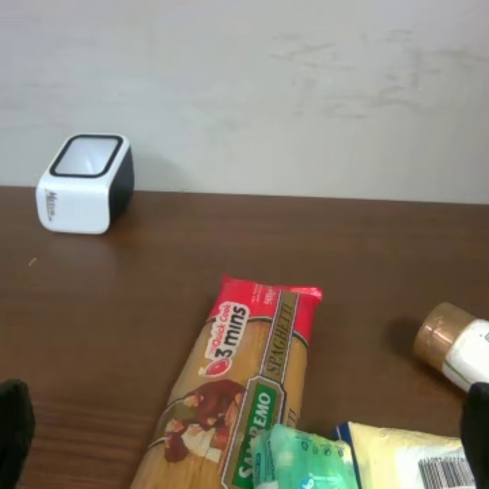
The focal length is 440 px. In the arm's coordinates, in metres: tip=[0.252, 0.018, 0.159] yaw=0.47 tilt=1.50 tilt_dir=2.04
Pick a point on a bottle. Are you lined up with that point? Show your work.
Bottle: pixel (476, 352)
Going straight down, the gripper lands: below the image
Gap right in the image ≈ 0.154 m
Gap up in the image ≈ 0.158 m
Image right, in the arm's axes = (cos(yaw), sin(yaw)) = (cos(0.47), sin(0.47)) = (0.892, 0.453)
Image up, in the arm's axes = (-sin(yaw), cos(yaw)) = (-0.453, 0.892)
Move = gap right × image right + gap up × image up = 0.154 × (0.892, 0.453) + 0.158 × (-0.453, 0.892) = (0.066, 0.211) m
New position = tip + move = (0.252, 0.018) + (0.066, 0.211) = (0.318, 0.229) m
Length of the move = √(0.066² + 0.211²) = 0.221 m
Lined up (within 0.02 m)? 0.221 ≥ 0.02, so no
